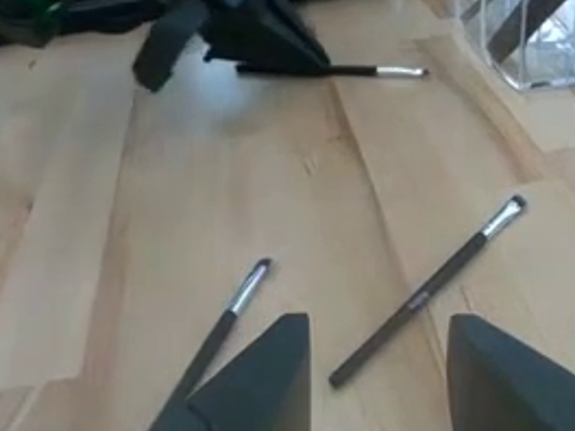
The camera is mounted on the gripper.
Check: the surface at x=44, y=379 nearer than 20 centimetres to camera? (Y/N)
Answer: N.
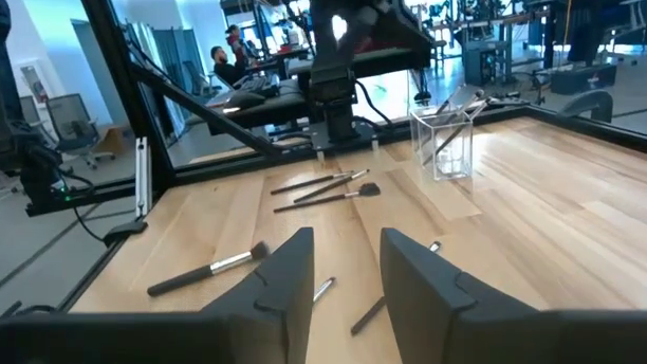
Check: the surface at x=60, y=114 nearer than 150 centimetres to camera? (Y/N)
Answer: N.
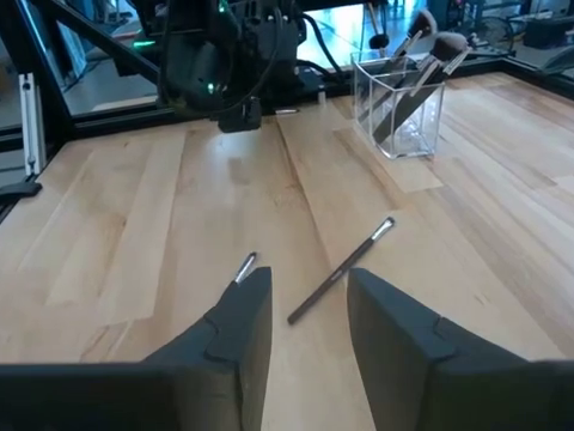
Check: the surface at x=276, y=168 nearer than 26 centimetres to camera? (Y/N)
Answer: N.
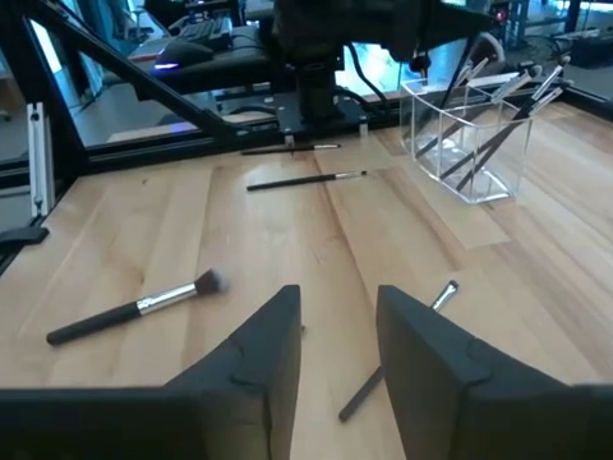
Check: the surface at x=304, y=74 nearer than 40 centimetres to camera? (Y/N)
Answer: N.
